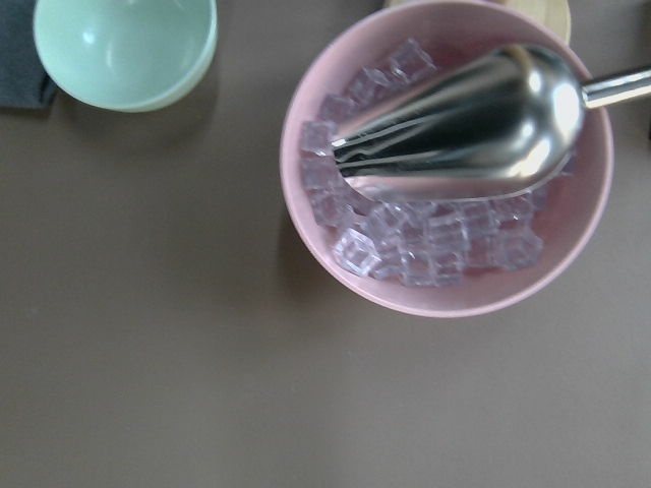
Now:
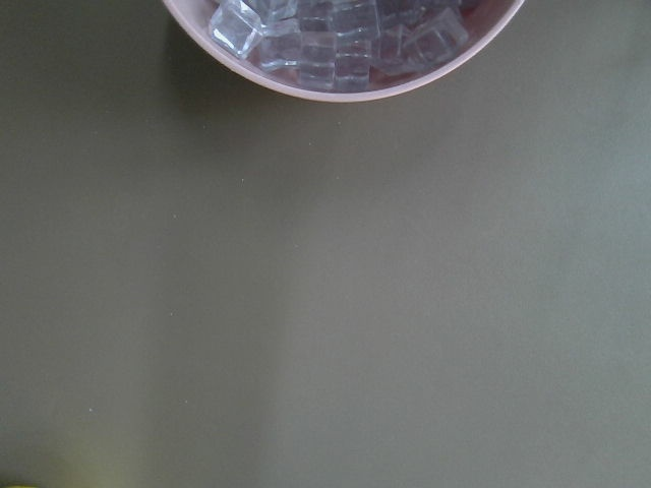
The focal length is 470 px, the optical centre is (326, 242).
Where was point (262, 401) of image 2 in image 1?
out of view
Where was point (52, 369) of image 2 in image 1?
out of view
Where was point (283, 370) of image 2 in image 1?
out of view
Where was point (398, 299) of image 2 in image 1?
out of view
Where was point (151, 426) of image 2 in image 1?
out of view
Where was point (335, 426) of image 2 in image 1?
out of view
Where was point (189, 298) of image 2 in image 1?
out of view
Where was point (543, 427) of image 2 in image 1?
out of view
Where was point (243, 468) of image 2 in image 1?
out of view
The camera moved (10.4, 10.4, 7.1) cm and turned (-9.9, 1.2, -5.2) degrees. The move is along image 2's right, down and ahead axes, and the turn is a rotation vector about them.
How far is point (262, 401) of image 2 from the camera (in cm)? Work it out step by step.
Same point in image 1: out of view, so can't triangulate
Estimated depth ≈ 33.0 cm
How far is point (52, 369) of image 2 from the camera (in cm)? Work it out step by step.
Same point in image 1: out of view, so can't triangulate
Estimated depth ≈ 33.4 cm
